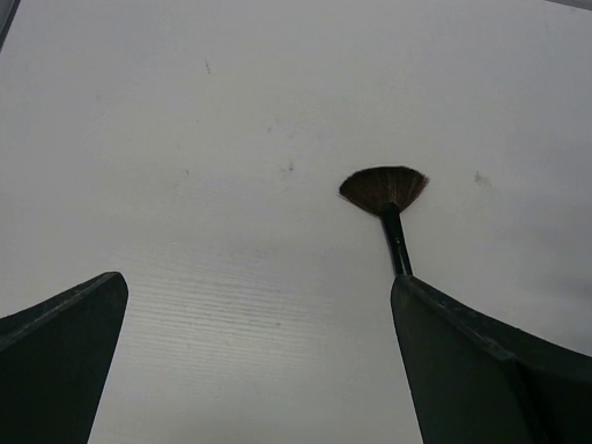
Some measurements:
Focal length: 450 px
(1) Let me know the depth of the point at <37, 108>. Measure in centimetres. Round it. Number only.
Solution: 40
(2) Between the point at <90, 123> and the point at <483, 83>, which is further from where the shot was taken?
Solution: point at <483, 83>
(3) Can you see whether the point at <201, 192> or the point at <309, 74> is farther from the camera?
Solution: point at <309, 74>
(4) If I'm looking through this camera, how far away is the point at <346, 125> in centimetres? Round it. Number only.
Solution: 45
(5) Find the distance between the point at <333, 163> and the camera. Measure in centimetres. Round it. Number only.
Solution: 43
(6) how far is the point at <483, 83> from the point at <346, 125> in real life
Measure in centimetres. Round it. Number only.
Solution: 17
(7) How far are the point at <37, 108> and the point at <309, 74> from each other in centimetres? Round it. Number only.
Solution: 26
